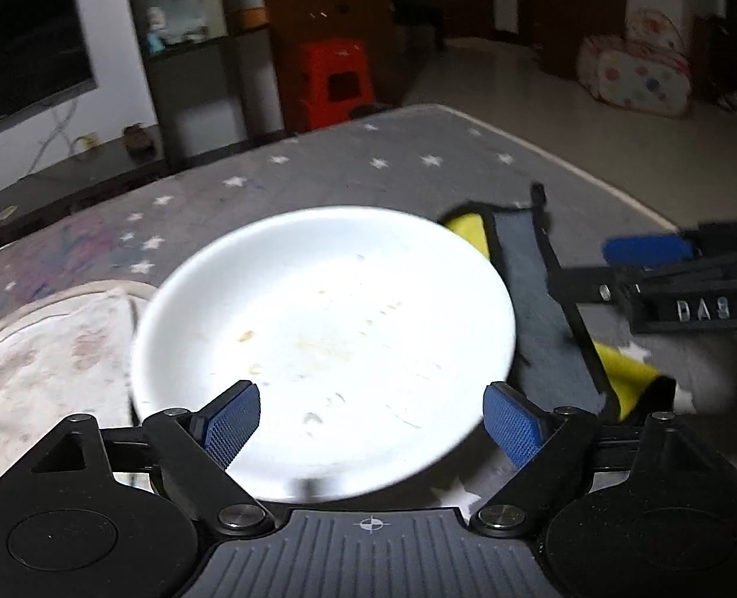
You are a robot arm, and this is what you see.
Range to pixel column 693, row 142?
around 201.7 cm

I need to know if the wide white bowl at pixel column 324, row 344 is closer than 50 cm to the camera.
yes

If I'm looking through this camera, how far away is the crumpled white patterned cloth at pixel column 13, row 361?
around 28.0 cm

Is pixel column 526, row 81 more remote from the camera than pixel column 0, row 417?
yes

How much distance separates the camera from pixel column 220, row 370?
around 25.7 cm

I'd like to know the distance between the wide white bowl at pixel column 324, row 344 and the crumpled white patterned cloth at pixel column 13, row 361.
around 27.0 cm

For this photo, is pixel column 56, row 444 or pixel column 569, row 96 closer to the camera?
pixel column 56, row 444

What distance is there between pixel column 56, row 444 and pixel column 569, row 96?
around 319.4 cm

